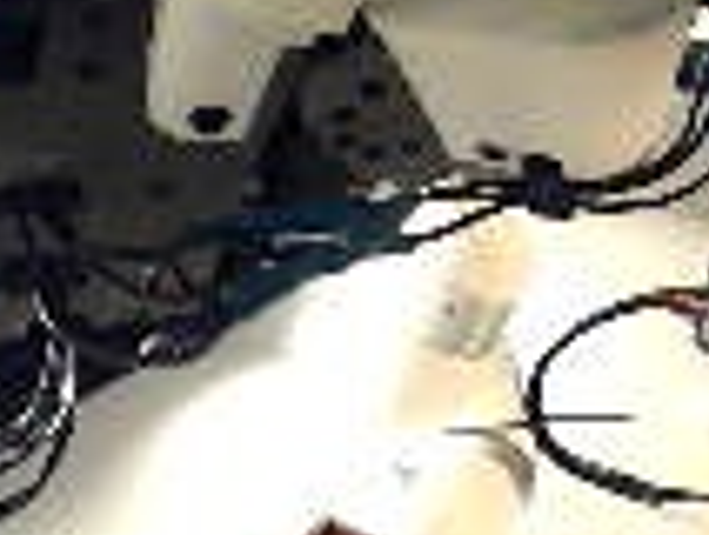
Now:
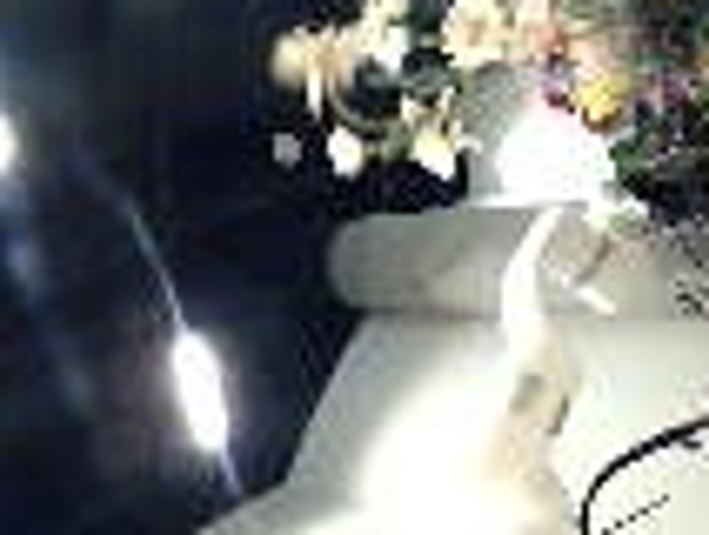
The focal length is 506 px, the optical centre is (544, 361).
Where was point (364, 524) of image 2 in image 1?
[292, 369]
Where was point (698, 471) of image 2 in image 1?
[644, 359]
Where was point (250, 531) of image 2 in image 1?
[182, 374]
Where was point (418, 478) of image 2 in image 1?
[362, 329]
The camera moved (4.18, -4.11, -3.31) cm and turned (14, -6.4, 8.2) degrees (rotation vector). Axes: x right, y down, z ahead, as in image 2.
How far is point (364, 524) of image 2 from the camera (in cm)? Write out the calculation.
In image 1: (292, 369)
Lens distortion: too large to triangulate
Estimated depth ~ 231.0 cm
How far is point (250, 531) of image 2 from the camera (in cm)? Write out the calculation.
In image 1: (182, 374)
Lens distortion: too large to triangulate
Estimated depth ~ 225.0 cm
